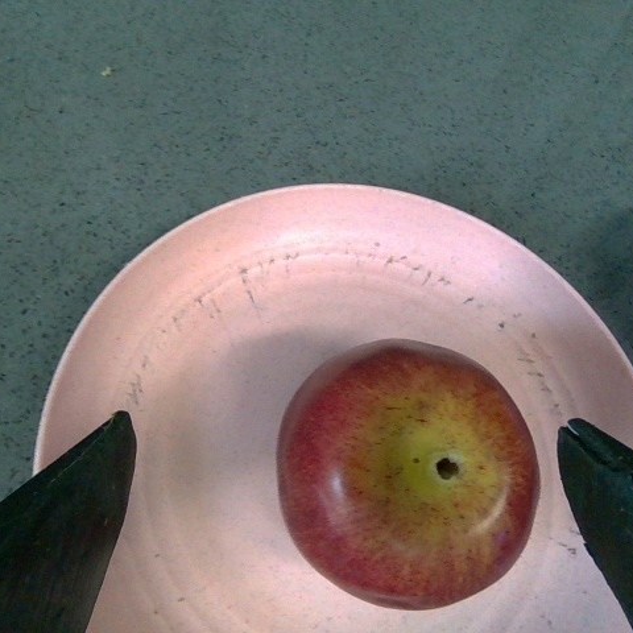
Input: Please work out how wide the apple is.
Output: Approx. 7.1cm
Input: Distance of the plate from the lens?
Output: Approx. 22.3cm
